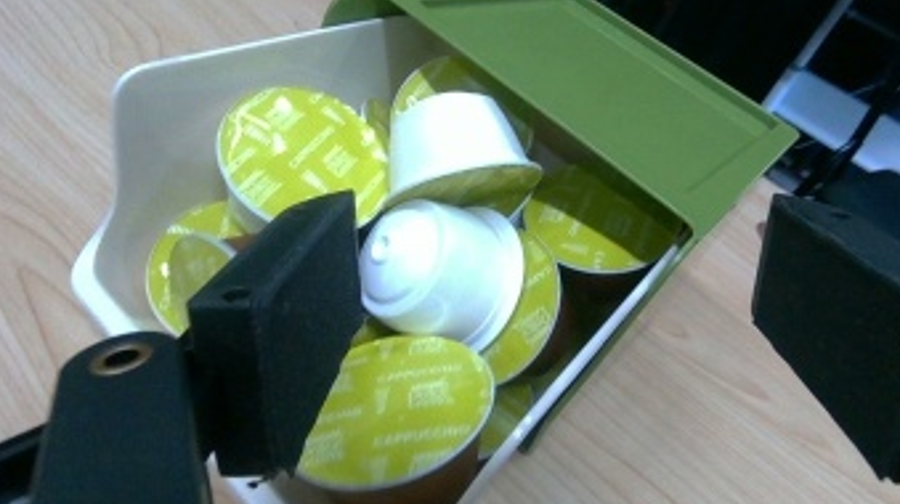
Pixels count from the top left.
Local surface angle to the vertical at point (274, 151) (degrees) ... 67
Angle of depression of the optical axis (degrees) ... 42
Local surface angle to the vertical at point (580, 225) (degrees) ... 64
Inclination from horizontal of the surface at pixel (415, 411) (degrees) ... 21
